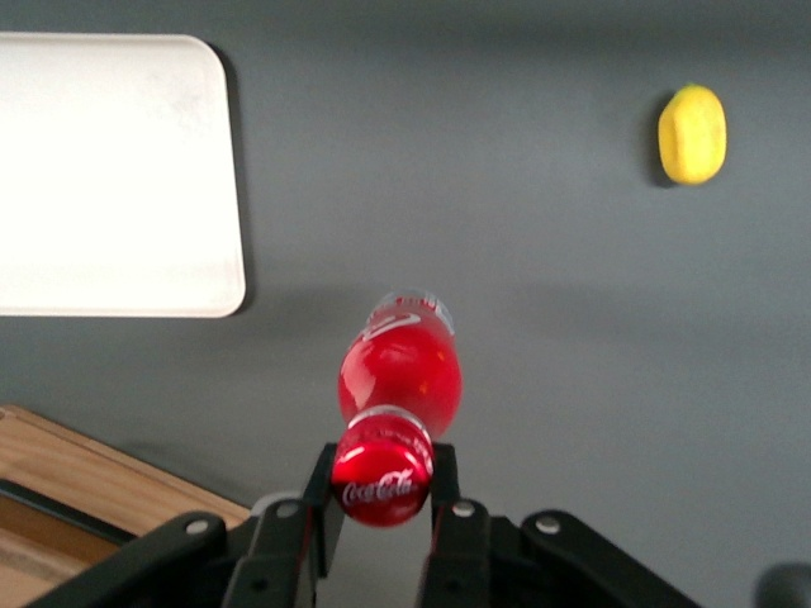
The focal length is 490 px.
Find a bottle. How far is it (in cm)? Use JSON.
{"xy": [401, 374], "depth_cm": 17.6}
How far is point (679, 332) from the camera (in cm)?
52.3
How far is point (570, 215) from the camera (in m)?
0.485
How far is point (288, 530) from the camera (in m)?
0.102
